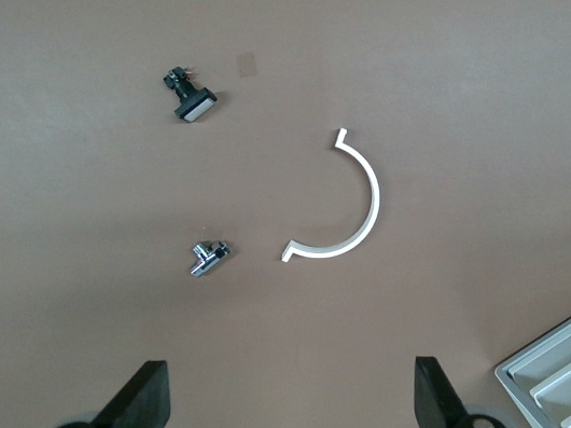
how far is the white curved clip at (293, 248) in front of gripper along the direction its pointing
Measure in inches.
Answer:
15.9
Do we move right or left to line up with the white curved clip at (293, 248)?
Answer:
left
